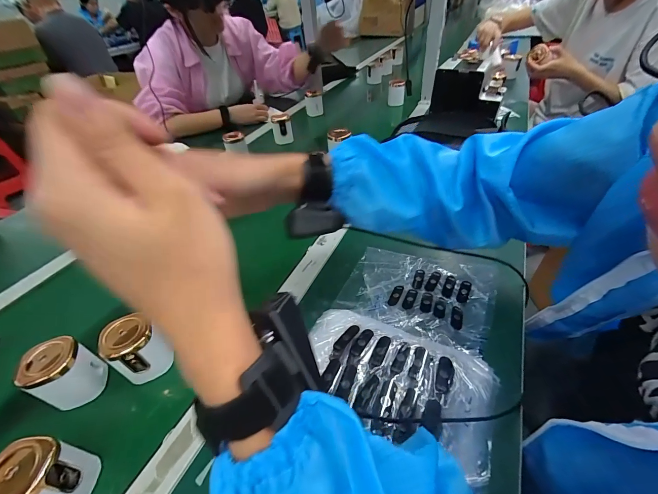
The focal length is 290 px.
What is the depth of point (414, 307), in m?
0.42
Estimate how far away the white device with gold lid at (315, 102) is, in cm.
104.4
